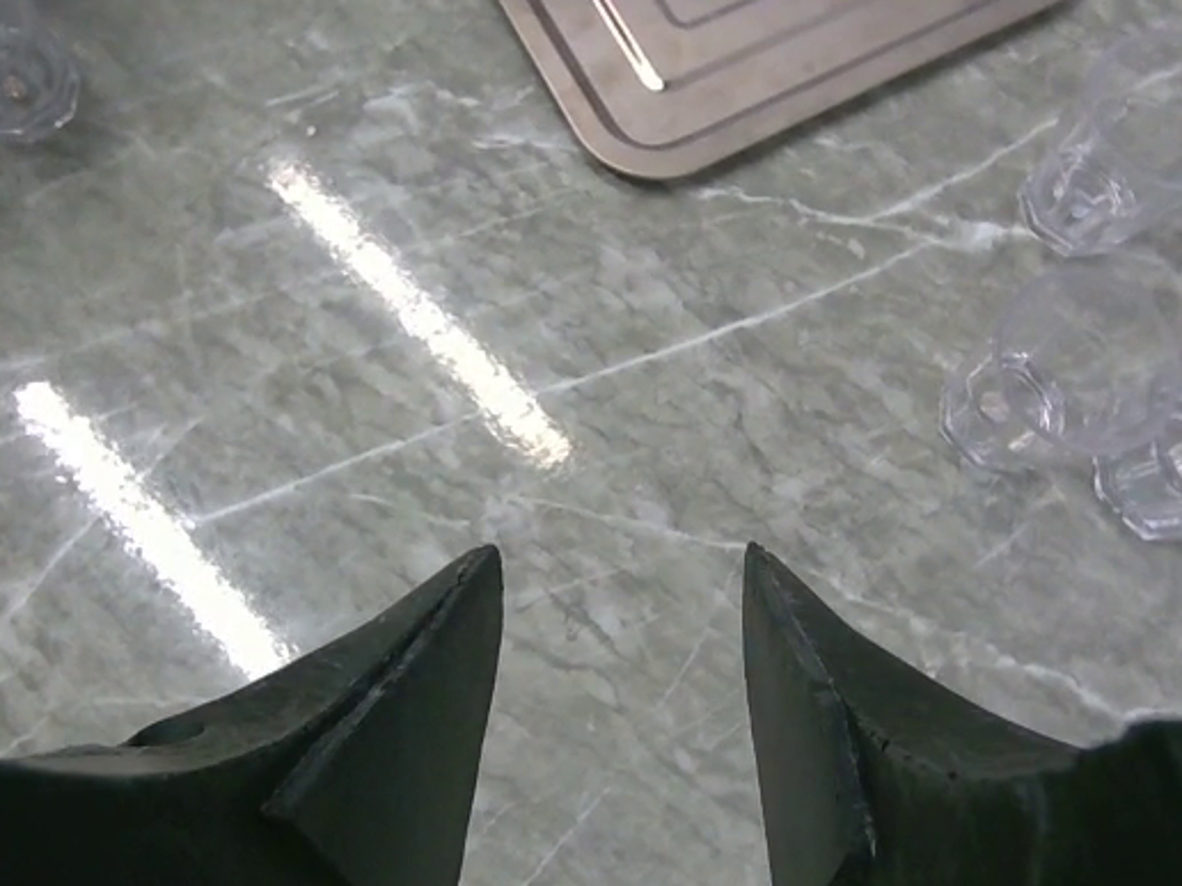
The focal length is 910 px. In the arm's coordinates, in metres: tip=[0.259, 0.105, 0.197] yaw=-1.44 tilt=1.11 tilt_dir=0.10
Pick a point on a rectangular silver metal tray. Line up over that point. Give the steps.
Rectangular silver metal tray: pixel (686, 40)
Going straight down, the gripper lands at: (610, 630)
Offset right in the picture ≈ 0.029 m
Offset up in the picture ≈ 0.252 m
Picture right, in the arm's axes = (cos(yaw), sin(yaw)) = (cos(-1.44), sin(-1.44)) = (0.130, -0.991)
Picture up, in the arm's axes = (-sin(yaw), cos(yaw)) = (0.991, 0.130)
Move = offset right * picture right + offset up * picture up = 0.029 * (0.130, -0.991) + 0.252 * (0.991, 0.130) = (0.254, 0.004) m
New position = tip + move = (0.259, 0.105) + (0.254, 0.004) = (0.513, 0.109) m
Length of the move = sqrt(0.254^2 + 0.004^2) = 0.254 m
Already lined up (within 0.02 m)? 0.254 >= 0.02, so no
